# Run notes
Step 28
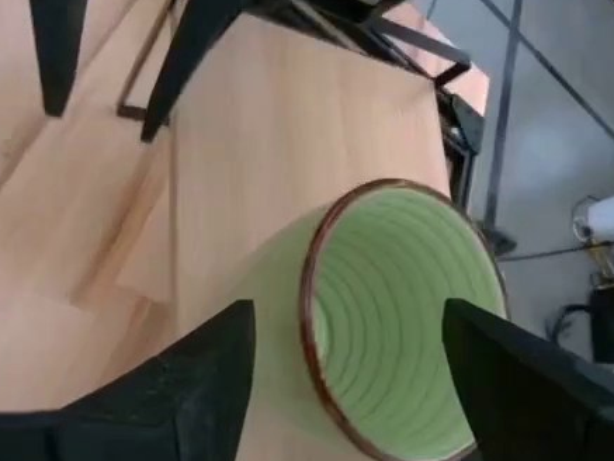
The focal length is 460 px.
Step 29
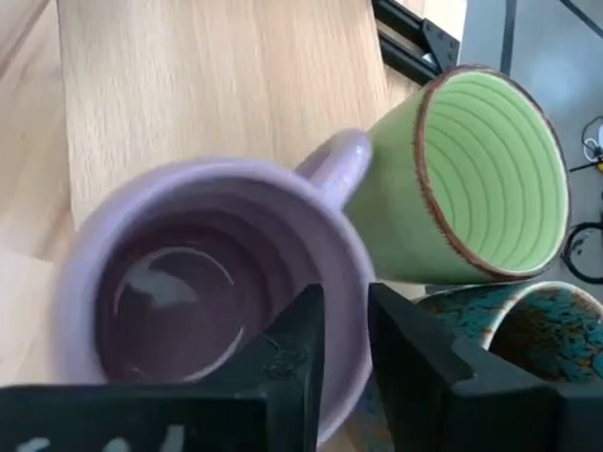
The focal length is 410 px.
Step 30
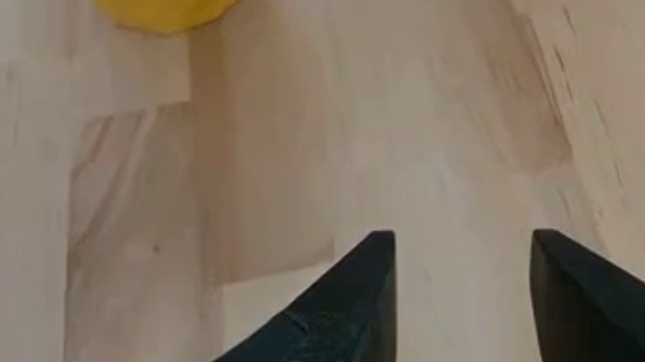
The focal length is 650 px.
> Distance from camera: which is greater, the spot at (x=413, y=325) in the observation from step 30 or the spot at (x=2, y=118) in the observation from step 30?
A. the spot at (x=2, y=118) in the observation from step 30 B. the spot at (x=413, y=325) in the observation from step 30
A
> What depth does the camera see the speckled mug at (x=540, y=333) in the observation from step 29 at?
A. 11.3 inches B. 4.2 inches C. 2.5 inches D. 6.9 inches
D
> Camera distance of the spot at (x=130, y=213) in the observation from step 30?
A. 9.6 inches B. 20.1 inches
A
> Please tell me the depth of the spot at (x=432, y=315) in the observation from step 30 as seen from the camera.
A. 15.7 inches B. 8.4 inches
B
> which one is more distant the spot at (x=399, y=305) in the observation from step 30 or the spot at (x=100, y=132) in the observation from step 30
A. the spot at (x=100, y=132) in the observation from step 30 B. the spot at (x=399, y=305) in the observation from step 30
A
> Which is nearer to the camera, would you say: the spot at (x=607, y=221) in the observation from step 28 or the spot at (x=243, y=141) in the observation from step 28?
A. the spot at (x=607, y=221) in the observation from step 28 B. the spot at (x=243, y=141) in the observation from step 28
B
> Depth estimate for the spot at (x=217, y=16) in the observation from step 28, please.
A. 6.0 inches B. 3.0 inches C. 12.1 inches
A
